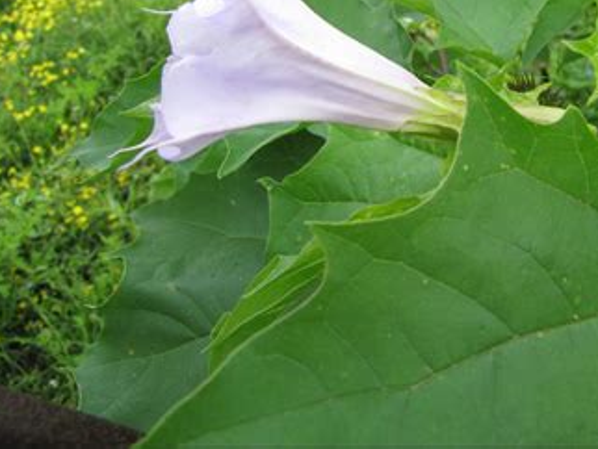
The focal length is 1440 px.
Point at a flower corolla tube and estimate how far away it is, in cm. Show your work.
Position in the image: (273, 58)
Edge pixels: (169, 25), (459, 121)
Apparent size = √((459 - 169)² + (121 - 25)²) = 305 px
Physical size ≈ 6.7 cm
Depth = focal length · physical size / apparent size = 1440 · 6.7 / 305 = 31.6 cm
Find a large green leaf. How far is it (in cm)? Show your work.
Position in the image: (181, 290)
Edge pixels: (103, 416), (303, 134)
Apparent size = √((303 - 103)² + (416 - 134)²) = 346 px
Physical size ≈ 10.0 cm
Depth = focal length · physical size / apparent size = 1440 · 10.0 / 346 = 41.6 cm
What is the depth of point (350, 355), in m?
0.261
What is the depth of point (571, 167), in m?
0.283
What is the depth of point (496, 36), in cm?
41.8
